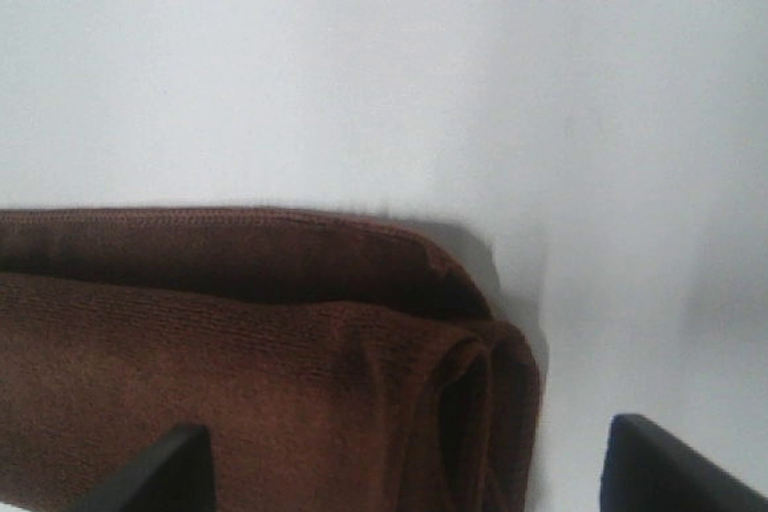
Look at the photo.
How far sideways must you move the gripper to be aligned with the towel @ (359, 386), in meters? 0.009 m to the left.
How far forward of the tool tip is the towel, along the tool axis, in meters? Roughly 0.032 m.
